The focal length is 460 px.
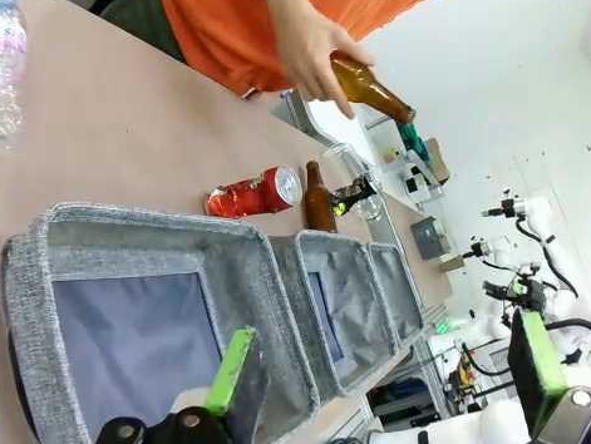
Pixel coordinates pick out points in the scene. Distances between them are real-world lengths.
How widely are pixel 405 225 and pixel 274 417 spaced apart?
196.1cm

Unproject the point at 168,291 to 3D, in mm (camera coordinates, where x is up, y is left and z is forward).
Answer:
(-72, 131, 453)

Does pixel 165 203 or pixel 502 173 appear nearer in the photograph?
pixel 165 203

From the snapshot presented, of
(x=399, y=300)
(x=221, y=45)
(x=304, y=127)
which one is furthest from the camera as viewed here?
(x=304, y=127)

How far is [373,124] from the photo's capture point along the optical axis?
2.398 m

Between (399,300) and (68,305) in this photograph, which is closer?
(68,305)

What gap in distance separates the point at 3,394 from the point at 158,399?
0.153 meters

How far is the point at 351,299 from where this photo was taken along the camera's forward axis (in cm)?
79.2

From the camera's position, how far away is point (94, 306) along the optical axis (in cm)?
35.9

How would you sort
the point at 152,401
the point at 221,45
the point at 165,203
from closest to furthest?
the point at 152,401
the point at 165,203
the point at 221,45

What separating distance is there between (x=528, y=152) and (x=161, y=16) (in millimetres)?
3205

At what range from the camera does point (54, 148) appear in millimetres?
390

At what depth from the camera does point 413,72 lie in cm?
285.2

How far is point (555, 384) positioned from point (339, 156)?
1.228 m

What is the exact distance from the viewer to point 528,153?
3.171 meters

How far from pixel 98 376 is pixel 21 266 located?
0.126 m

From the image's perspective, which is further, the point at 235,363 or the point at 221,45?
the point at 221,45

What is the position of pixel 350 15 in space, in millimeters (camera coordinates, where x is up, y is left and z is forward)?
(344, -91, 700)

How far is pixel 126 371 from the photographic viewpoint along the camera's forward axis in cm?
36.4

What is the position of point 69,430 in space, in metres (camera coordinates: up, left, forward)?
(-0.131, 0.142, 0.239)

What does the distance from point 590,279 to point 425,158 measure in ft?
5.862

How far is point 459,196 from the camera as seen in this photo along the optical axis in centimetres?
342.8

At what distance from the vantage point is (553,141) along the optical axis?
3.074m
